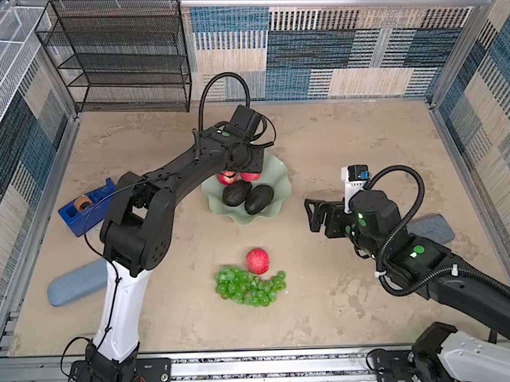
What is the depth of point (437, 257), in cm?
57.8
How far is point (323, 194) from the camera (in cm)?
102.2
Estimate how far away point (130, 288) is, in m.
0.582
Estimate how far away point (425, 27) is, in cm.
107.4
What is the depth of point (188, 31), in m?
1.066
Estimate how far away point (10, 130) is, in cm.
94.1
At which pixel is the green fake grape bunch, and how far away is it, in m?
(237, 283), 0.827 m
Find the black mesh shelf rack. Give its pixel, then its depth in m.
(114, 54), 1.132 m
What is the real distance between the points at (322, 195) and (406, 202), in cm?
22.2
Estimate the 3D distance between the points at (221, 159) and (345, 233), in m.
0.274
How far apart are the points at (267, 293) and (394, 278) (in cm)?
30.9
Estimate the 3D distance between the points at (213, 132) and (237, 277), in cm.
33.1
